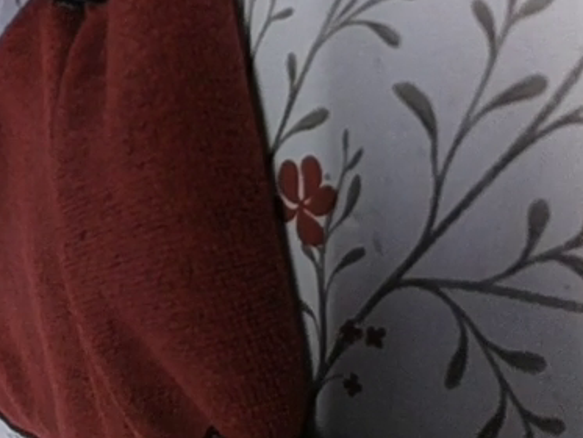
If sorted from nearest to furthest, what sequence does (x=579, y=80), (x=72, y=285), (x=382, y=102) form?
1. (x=579, y=80)
2. (x=382, y=102)
3. (x=72, y=285)

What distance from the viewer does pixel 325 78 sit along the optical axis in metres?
0.090

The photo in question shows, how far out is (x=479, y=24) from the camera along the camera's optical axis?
0.071 meters

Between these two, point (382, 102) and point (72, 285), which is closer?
point (382, 102)

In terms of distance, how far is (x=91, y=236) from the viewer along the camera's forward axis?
0.331 ft

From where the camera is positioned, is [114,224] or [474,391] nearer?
[474,391]

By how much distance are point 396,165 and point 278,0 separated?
4.0 cm

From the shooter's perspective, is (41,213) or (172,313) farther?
(41,213)

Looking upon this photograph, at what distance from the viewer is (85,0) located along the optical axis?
0.109 m

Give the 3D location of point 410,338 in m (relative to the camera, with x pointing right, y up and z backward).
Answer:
(0.019, -0.019, -0.082)

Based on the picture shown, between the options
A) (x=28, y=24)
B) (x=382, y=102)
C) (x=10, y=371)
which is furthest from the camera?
(x=10, y=371)

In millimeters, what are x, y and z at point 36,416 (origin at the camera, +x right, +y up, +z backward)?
(-88, -72, -165)

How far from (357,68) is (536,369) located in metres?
0.055

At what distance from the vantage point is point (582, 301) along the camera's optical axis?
0.064 meters

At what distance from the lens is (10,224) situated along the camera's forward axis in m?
0.171

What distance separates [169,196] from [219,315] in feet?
0.073

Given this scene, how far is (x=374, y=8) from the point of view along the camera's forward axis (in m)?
0.082

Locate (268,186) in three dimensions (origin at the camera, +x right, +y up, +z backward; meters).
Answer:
(-0.004, 0.006, -0.098)

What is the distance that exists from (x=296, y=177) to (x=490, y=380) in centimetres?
4.8

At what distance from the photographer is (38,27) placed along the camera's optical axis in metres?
0.134

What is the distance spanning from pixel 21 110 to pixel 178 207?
0.099 m

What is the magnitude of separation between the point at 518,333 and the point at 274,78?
6.2 centimetres

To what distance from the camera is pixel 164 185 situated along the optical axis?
9.1 centimetres
